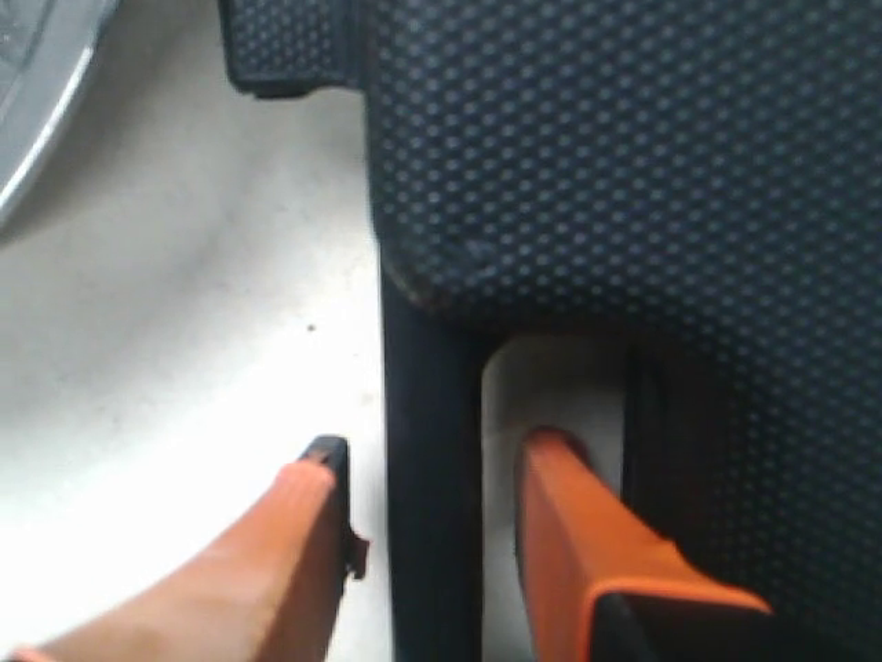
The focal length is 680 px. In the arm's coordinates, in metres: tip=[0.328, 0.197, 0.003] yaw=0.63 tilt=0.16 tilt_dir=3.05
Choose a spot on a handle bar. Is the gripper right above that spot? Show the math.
Handle bar: at (430, 550)
Spot straight below the gripper: (435, 483)
Gap right in the picture ≈ 0.000 m
Gap up in the picture ≈ -0.006 m
Picture right, in the arm's axes = (cos(yaw), sin(yaw)) = (cos(0.63), sin(0.63)) = (0.808, 0.589)
Picture up, in the arm's axes = (-sin(yaw), cos(yaw)) = (-0.589, 0.808)
Move = gap right · picture right + gap up · picture up = 0.000 · (0.808, 0.589) + (-0.006) · (-0.589, 0.808) = (0.004, -0.005) m
Goal = tip + move = (0.328, 0.197) + (0.004, -0.005) = (0.332, 0.192) m
Length of the move = √(0.004² + (-0.005)²) = 0.006 m
Lined up (within 0.02 m)? 0.006 < 0.02, so yes
